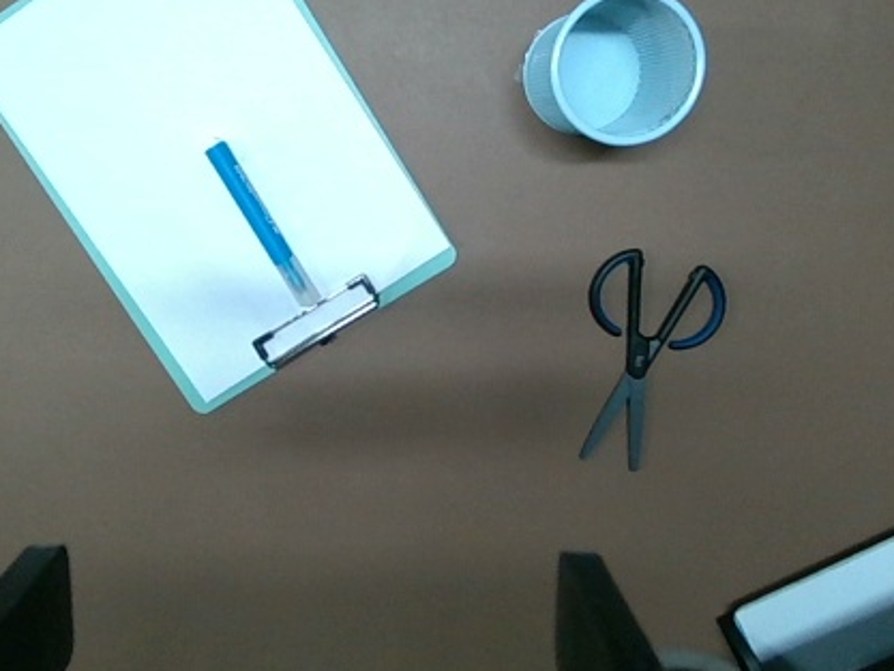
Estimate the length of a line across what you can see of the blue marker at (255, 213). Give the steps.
True size ≈ 12.9 cm
Edge pixels: (215, 147), (313, 306)
Size in pixels = √((313 − 215)² + (306 − 147)²) = 187 px
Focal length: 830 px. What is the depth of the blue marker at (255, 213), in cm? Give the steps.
Depth = focal length × true size ÷ size in pixels = 830 × 12.9 ÷ 187 = 57.3 cm
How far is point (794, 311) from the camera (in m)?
0.597
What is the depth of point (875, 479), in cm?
61.6
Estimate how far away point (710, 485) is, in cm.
61.6
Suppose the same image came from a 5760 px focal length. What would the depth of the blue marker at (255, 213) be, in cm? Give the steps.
Depth = focal length × true size ÷ size in pixels = 5760 × 12.9 ÷ 187 = 397.3 cm
